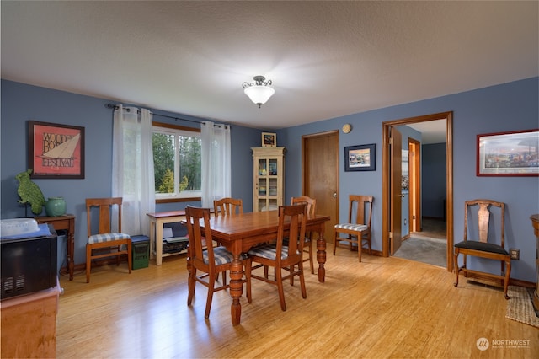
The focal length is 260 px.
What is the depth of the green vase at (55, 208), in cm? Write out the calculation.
Opposite edges: (44, 206), (66, 206)
Real size ≈ 24.1 cm
Apparent size = 66 − 44 = 22 px
Depth = focal length × real size ÷ apparent size = 260 × 24.1 ÷ 22 = 284.8 cm
